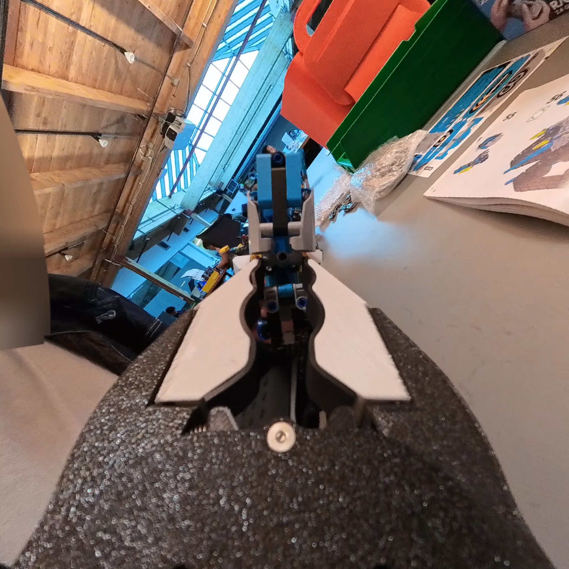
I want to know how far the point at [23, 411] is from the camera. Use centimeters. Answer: about 21.9cm
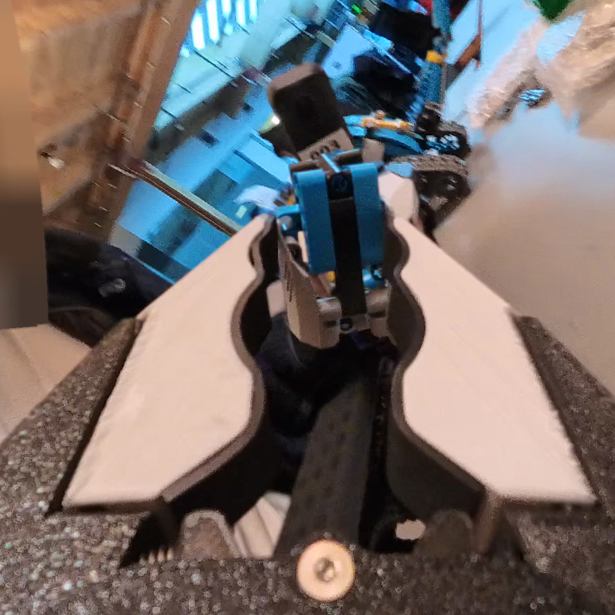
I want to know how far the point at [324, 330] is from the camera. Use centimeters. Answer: about 15.5cm
